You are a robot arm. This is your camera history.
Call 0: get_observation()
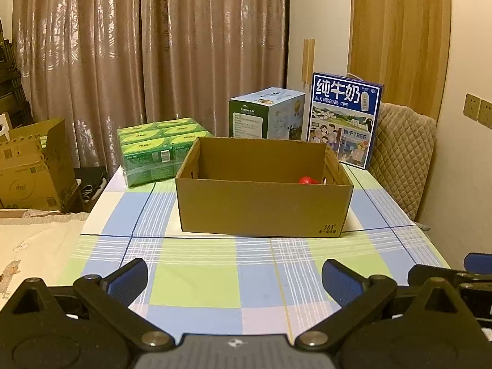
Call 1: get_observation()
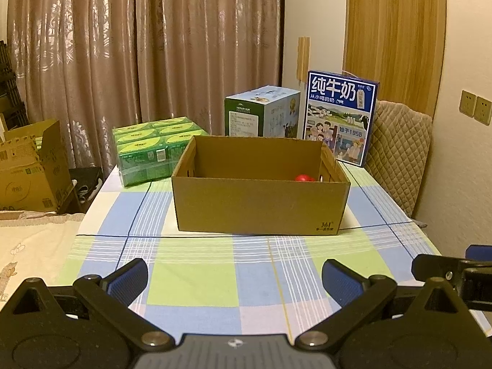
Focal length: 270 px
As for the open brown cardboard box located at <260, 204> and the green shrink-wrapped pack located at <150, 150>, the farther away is the green shrink-wrapped pack.
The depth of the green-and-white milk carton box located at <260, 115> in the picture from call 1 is 0.68 m.
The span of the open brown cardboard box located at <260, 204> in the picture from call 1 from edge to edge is 0.33 m.
